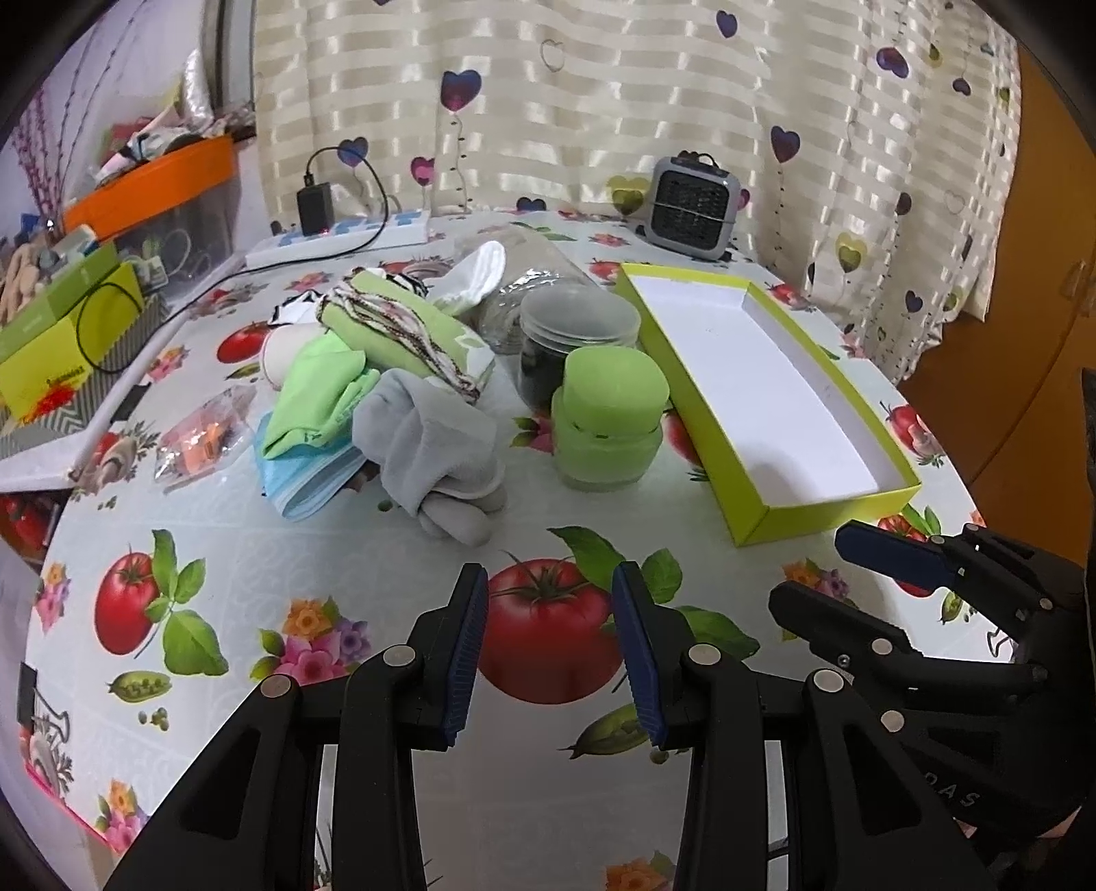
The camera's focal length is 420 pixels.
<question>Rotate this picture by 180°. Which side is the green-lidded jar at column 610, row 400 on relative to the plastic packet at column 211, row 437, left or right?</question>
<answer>left</answer>
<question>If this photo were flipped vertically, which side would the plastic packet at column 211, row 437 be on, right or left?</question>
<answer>left</answer>
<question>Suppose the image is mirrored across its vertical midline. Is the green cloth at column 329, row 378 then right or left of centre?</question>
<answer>right</answer>
